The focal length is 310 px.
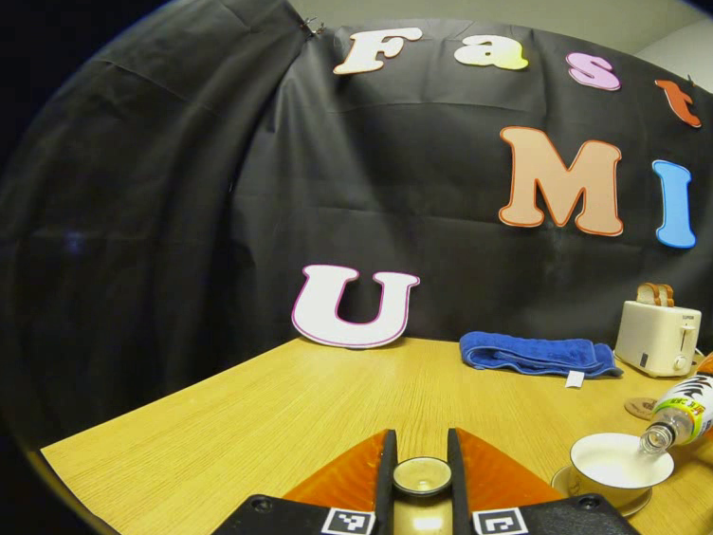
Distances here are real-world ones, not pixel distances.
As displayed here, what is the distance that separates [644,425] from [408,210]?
81.3 cm

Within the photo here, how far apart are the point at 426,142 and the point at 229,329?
0.91 metres

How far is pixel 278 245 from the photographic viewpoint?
93.8cm

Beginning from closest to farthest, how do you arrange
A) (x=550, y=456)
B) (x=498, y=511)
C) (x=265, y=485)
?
(x=498, y=511)
(x=265, y=485)
(x=550, y=456)

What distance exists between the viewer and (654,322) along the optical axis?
41.3 cm

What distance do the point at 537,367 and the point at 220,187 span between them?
1.01 meters

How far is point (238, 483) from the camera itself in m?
0.18

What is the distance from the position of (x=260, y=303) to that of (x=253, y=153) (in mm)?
581

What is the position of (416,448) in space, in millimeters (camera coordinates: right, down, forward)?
(52, 207, 253)

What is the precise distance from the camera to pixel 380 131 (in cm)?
88.9

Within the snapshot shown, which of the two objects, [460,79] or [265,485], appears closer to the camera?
[265,485]

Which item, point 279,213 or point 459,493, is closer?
point 459,493

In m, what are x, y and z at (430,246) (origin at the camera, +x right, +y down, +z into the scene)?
(0.208, -0.071, 0.838)

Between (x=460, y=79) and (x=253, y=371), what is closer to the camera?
(x=253, y=371)

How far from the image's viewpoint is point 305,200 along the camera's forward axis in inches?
37.05

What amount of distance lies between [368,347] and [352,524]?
0.62m

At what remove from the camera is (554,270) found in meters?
0.70

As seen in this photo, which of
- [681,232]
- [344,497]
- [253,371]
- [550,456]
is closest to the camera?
[344,497]

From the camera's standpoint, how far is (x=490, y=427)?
29.1 centimetres

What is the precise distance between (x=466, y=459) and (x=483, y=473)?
0.01 m

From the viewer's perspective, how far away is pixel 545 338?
0.71 metres

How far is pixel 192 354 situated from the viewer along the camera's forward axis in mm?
776

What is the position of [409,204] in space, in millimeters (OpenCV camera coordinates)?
(147, -211, 862)
